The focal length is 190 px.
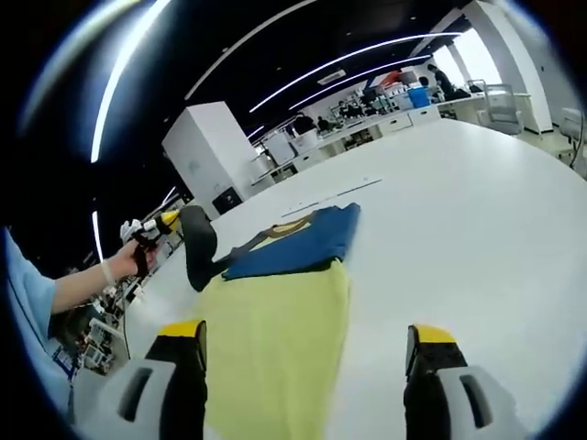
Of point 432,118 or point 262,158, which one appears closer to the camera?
point 432,118

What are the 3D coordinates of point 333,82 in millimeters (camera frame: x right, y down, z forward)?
(939, -4796, 4660)

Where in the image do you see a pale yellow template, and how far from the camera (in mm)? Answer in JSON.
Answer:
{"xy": [280, 339], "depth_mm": 189}

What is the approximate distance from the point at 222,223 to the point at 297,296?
0.995 meters

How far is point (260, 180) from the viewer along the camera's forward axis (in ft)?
9.027

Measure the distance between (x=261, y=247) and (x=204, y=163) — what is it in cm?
286.1

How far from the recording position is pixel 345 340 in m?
0.154

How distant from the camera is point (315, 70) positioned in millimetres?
3430

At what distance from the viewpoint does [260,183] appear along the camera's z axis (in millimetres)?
2905

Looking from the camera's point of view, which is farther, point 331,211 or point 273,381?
point 331,211

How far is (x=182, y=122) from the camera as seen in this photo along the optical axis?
226.9cm

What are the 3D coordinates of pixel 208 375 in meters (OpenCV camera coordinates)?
(-0.123, 0.183, 0.179)

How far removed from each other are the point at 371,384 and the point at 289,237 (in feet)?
1.039

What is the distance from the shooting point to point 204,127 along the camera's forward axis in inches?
93.19

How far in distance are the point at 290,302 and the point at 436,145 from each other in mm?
552

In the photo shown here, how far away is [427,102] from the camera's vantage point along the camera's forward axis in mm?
1503

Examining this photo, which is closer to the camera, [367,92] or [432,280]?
[432,280]

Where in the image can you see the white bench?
[477,220]

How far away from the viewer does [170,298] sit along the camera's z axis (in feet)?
1.659
